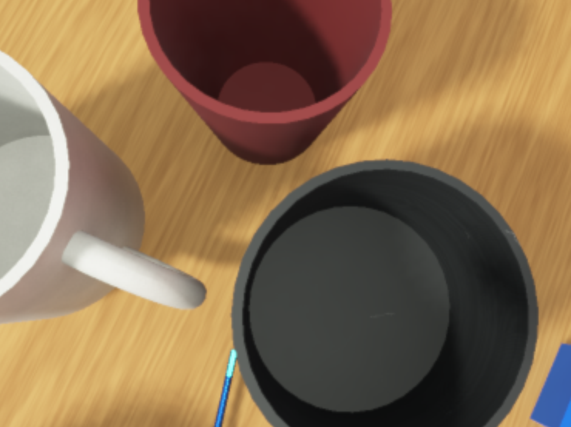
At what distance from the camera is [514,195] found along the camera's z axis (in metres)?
0.276

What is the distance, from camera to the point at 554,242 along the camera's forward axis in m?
0.274

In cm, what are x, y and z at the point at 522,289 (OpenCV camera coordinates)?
(7.1, 2.3, 18.6)

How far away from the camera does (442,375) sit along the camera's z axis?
24.3 centimetres

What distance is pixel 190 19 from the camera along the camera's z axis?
210 mm

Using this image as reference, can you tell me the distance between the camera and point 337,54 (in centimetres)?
22.7

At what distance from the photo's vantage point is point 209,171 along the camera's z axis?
0.897ft

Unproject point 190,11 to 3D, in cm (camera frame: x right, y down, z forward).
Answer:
(-3.0, -6.6, 20.7)

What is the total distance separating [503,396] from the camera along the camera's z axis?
0.181 m

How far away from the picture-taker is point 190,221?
27.1 cm
